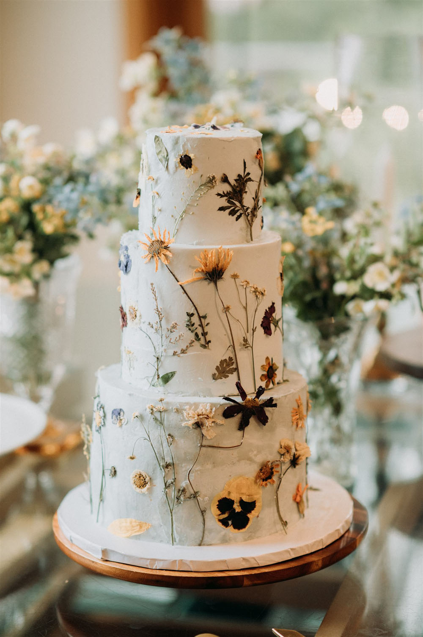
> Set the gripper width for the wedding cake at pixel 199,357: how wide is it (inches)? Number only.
7.3
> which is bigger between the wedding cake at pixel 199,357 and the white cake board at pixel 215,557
wedding cake
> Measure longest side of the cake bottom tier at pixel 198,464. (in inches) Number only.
7.7
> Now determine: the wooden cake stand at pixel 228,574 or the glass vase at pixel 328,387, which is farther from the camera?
glass vase
